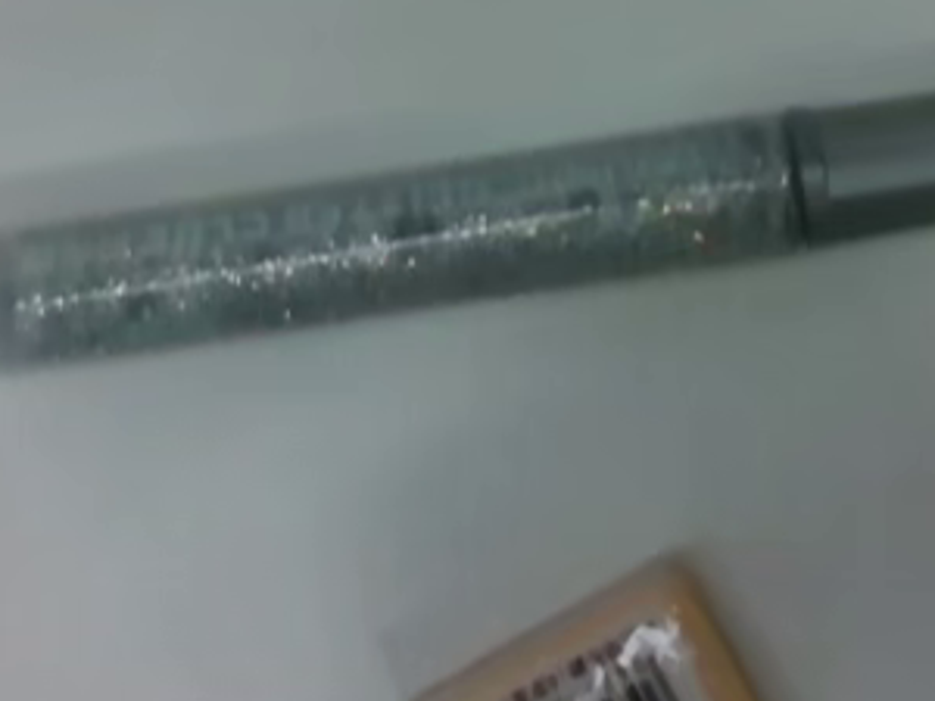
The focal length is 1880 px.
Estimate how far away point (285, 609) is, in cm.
18.8
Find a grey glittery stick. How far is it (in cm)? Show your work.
Location: (768, 185)
Endpoints: (550, 151), (571, 283)
Size in pixels = √((571 - 550)² + (283 - 151)²) = 134 px
Physical size ≈ 1.3 cm
Distance = focal length × physical size / size in pixels = 1880 × 1.3 / 134 = 18.2 cm
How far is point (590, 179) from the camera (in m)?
0.179
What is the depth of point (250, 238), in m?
0.181
